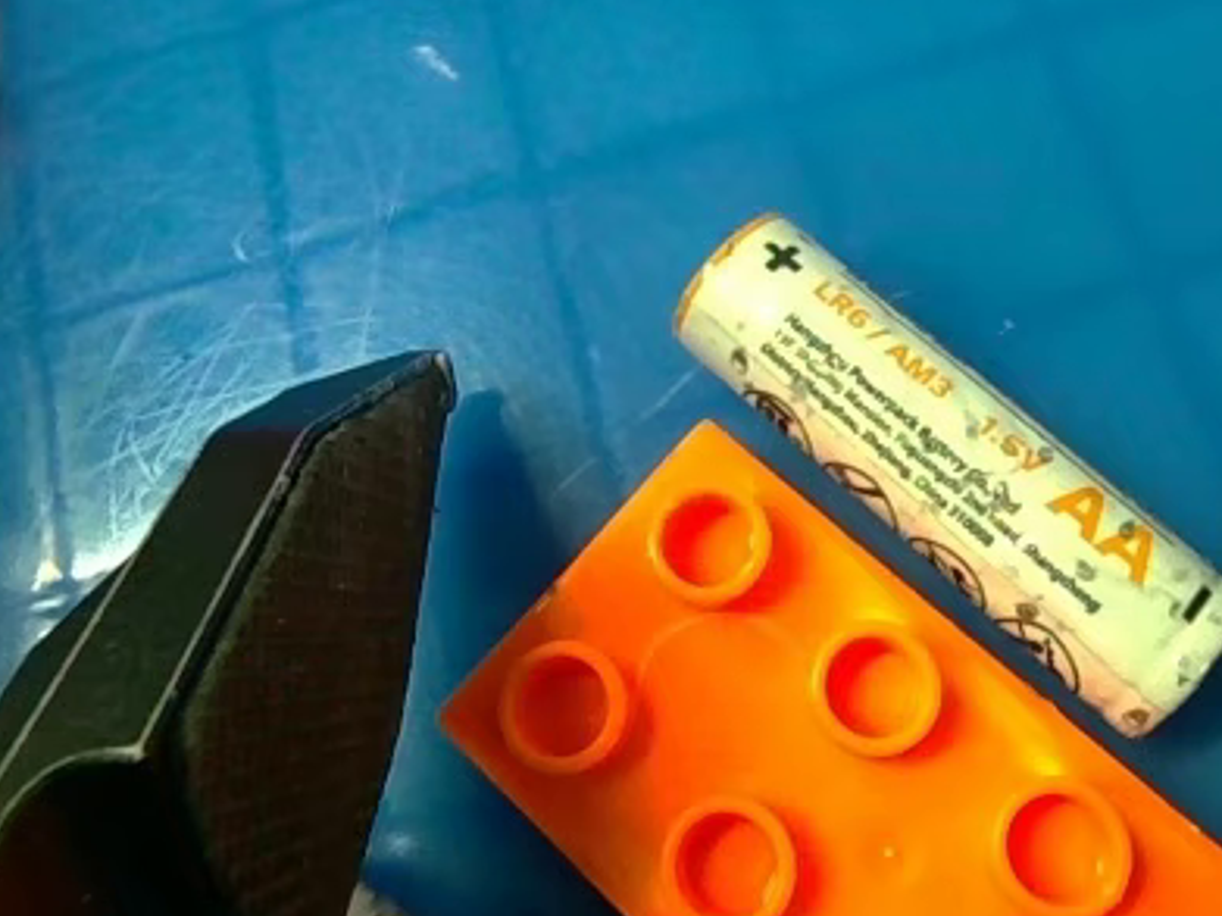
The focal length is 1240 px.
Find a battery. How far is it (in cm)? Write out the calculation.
Position in the image: (961, 470)
Endpoints: (708, 262), (1200, 677)
Apparent size = sqrt((1200 - 708)^2 + (677 - 262)^2) = 644 px
Real size: about 4.9 cm
Distance from the camera = focal length * real size / apparent size = 1240 * 4.9 / 644 = 9.4 cm
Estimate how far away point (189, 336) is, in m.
0.116
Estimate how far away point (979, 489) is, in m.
0.096
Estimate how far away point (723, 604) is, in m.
0.096
